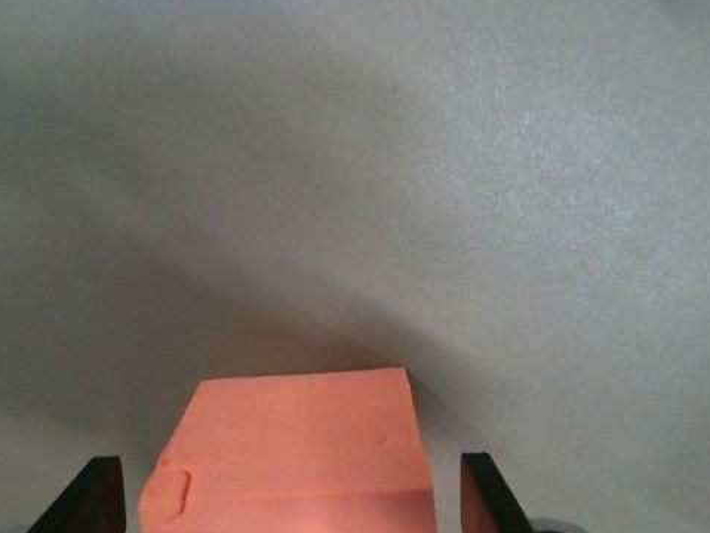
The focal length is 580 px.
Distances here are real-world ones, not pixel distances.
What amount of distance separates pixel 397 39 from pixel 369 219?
49 mm

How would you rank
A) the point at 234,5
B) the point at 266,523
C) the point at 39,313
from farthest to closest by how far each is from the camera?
1. the point at 39,313
2. the point at 234,5
3. the point at 266,523

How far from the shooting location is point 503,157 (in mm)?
158

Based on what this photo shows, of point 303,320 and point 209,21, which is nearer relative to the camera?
point 209,21

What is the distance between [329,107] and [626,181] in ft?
0.276

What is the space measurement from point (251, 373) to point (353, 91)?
0.288ft

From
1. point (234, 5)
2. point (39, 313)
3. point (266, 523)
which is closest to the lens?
point (266, 523)

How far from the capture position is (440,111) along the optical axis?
0.508 feet

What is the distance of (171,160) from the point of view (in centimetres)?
15.7

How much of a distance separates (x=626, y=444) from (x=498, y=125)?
4.19 inches

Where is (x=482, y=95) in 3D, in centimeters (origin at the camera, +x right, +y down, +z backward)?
(3.4, -4.6, -15.4)

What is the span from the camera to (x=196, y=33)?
0.488 ft

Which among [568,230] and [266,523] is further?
[568,230]

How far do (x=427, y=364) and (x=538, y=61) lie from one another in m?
0.090

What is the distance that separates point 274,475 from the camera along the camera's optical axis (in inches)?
4.89

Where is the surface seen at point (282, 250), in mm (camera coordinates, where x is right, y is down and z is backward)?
(-21, -5, -164)

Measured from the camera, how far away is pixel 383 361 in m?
0.173

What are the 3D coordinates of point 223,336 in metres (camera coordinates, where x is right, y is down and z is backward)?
(-0.039, 0.021, -0.170)

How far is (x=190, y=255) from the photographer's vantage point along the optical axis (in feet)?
0.537

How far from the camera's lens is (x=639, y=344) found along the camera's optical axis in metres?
0.172

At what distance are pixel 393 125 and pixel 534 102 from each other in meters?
0.038

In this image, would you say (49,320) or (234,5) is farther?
(49,320)

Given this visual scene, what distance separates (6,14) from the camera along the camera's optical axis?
0.481 feet
